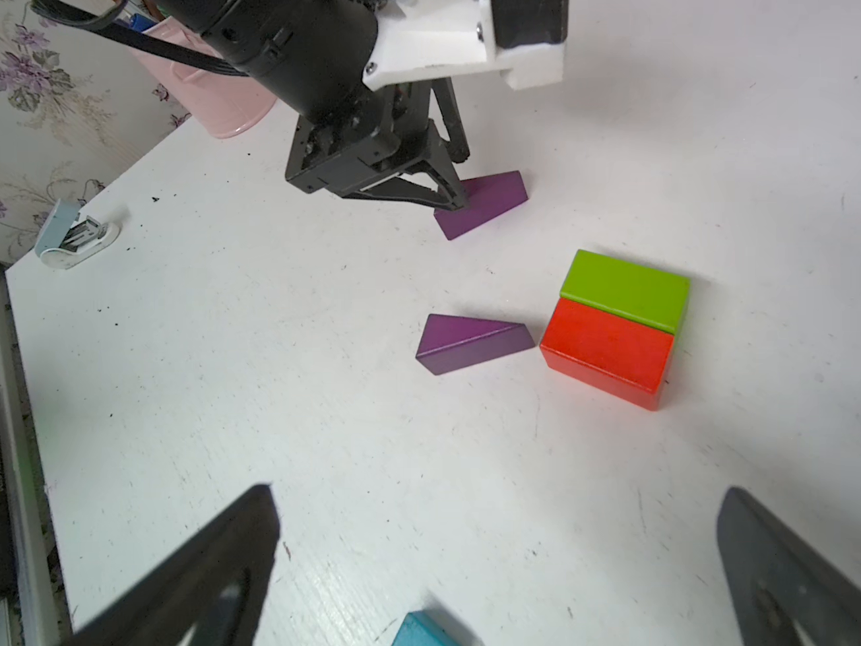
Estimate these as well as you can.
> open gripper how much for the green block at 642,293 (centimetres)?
I'd estimate 2.9 centimetres.
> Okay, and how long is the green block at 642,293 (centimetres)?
I make the green block at 642,293 about 6.0 centimetres.
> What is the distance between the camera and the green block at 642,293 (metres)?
I'd estimate 0.227 metres.
